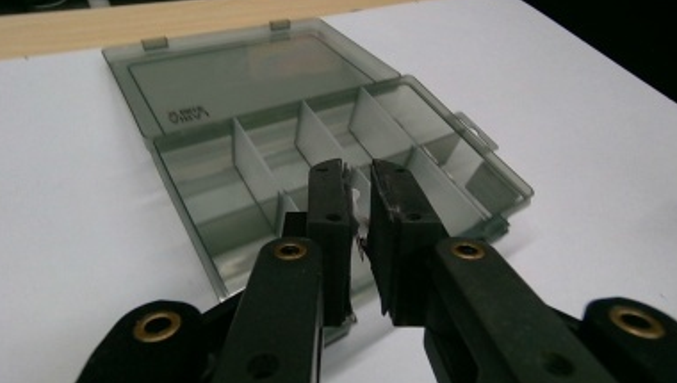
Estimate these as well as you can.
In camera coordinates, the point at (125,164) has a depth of 0.25 m.
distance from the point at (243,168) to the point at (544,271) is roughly 0.21 m
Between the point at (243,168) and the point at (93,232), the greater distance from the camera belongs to the point at (243,168).
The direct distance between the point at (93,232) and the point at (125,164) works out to 0.05 m.
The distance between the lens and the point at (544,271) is 0.26 m.
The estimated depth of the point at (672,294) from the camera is 0.27 m.
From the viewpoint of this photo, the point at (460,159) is 0.28 m away.
